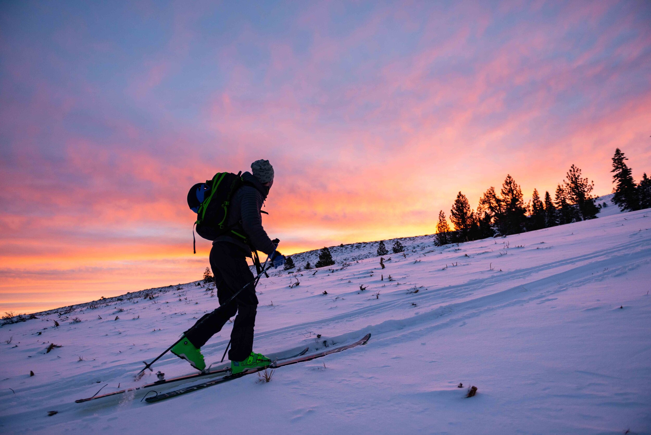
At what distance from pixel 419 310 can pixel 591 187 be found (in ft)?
192

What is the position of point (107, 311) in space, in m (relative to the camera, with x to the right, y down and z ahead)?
(-8.25, 3.55, 10.03)

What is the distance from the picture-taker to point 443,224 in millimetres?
48156

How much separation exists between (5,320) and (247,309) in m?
13.4

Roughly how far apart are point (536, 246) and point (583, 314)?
651cm

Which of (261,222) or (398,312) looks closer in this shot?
(261,222)

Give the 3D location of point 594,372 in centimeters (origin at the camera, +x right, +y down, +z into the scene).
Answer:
(196, 113, 194)

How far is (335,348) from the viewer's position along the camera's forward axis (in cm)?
359

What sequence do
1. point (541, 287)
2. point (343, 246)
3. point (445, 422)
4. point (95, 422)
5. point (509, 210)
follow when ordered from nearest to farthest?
point (445, 422) → point (95, 422) → point (541, 287) → point (509, 210) → point (343, 246)

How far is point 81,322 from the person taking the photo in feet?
25.8

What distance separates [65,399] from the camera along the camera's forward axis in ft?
9.32

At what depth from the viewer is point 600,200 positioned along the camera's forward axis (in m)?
70.6

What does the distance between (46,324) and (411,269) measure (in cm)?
1194

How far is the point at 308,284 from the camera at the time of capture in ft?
28.5

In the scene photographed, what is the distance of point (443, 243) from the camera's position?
3619cm

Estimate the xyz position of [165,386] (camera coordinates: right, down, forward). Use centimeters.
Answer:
(-175, 185, 290)

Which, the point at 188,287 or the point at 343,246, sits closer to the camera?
the point at 188,287

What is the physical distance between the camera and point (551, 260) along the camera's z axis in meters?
5.93

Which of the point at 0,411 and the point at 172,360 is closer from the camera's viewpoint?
the point at 0,411

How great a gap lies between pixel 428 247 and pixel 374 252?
10594 millimetres

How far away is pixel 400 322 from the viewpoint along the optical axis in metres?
3.92

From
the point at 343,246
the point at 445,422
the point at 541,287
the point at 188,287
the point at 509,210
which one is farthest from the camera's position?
the point at 343,246

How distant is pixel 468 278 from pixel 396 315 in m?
2.50
